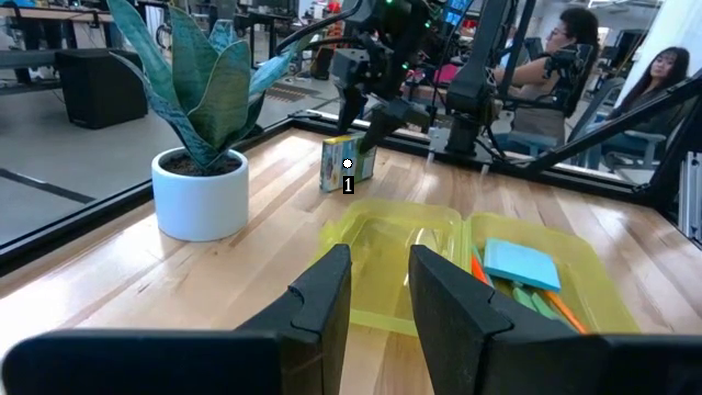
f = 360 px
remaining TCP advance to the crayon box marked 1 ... 40.8 centimeters.
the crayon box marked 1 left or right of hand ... Left.
